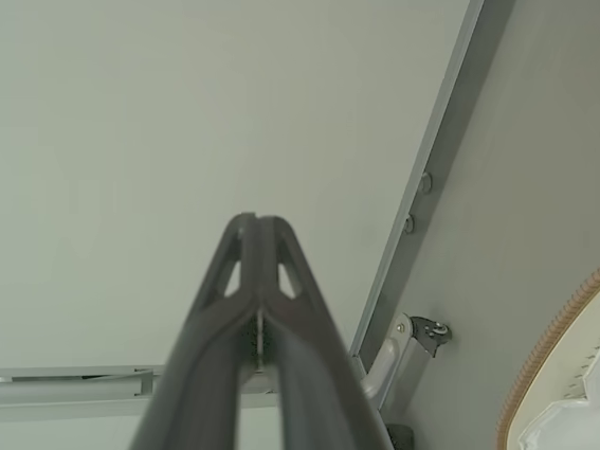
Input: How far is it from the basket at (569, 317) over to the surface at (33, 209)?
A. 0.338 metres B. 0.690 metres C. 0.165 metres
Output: B. 0.690 metres
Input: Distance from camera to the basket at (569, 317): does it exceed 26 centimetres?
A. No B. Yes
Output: B. Yes
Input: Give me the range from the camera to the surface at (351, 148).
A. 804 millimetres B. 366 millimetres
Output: A. 804 millimetres
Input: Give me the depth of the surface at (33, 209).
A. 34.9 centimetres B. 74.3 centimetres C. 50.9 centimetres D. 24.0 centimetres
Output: B. 74.3 centimetres
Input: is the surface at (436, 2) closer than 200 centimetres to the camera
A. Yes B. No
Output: A. Yes
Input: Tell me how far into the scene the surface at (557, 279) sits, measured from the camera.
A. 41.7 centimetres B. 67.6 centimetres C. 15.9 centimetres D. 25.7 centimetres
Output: B. 67.6 centimetres
